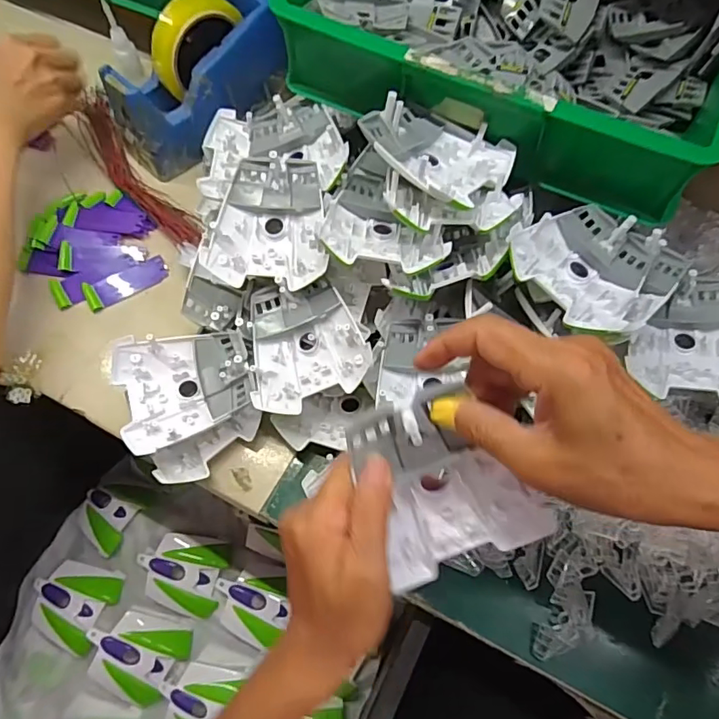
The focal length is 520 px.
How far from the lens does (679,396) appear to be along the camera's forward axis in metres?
0.409

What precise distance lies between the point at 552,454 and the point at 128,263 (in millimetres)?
453

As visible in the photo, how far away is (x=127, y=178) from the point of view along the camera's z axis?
1.859ft

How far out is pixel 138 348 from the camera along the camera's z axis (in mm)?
444

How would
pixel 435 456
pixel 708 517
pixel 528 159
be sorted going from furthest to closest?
pixel 528 159, pixel 435 456, pixel 708 517

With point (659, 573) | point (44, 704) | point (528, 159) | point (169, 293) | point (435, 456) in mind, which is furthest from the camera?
point (44, 704)

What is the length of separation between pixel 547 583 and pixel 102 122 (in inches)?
25.62

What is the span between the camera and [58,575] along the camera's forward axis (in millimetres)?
631

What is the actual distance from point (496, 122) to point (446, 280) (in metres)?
0.138

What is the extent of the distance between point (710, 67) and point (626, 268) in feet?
0.636

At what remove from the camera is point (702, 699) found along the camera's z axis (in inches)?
14.25

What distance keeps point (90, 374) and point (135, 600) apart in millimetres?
307

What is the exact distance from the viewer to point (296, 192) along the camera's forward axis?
45.1 cm

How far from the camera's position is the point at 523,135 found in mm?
444

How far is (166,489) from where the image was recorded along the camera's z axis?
711 mm

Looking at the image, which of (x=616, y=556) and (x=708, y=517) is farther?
(x=616, y=556)

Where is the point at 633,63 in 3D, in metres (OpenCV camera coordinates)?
(0.238, -0.254, 0.471)

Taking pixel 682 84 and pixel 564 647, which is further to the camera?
pixel 682 84

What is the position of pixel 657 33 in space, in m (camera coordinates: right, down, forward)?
(0.254, -0.275, 0.465)

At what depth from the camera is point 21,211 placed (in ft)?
1.801

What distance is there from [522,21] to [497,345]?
1.228 feet

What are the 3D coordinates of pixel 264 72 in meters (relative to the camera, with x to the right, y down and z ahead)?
(-0.101, -0.302, 0.582)
